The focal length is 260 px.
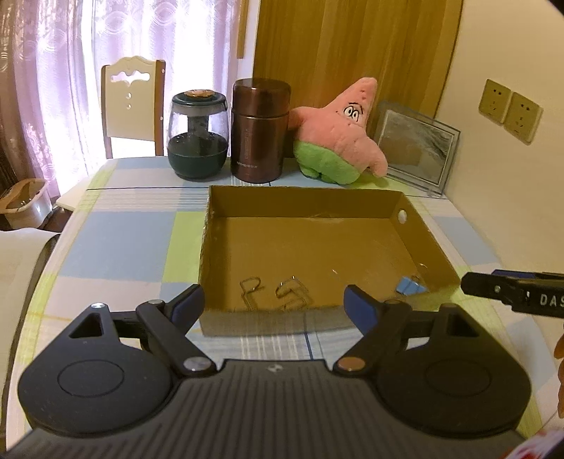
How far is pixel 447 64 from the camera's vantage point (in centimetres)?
48.5

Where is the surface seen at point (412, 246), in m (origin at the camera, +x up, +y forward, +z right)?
(-0.039, 0.404, 0.234)

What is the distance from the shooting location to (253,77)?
48.1 centimetres

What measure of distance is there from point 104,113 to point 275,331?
1.286 meters

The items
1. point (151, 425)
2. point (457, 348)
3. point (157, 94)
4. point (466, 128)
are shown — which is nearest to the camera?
point (151, 425)

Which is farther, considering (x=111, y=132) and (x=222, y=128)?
(x=111, y=132)

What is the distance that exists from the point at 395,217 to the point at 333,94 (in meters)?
0.301

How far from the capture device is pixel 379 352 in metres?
0.064

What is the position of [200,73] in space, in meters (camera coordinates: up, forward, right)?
(0.780, 1.169, -0.387)

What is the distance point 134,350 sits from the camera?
59mm

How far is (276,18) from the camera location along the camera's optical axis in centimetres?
40.1

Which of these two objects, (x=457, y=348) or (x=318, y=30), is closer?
(x=457, y=348)

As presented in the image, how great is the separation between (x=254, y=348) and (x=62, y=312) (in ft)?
0.848

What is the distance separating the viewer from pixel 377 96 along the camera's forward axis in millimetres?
542

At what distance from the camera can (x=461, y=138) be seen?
0.514m

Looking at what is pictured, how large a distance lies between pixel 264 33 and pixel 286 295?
478mm

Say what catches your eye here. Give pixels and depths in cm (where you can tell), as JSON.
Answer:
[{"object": "brown flask", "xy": [259, 131], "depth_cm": 46.0}, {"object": "pink plush star", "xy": [338, 134], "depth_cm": 46.9}, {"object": "bench", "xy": [120, 240], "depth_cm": 36.0}, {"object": "blue binder clip", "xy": [409, 285], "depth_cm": 33.7}, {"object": "glass jar", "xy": [197, 136]}, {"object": "cardboard box", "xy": [303, 203], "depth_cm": 43.1}]

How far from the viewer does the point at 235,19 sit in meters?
1.011
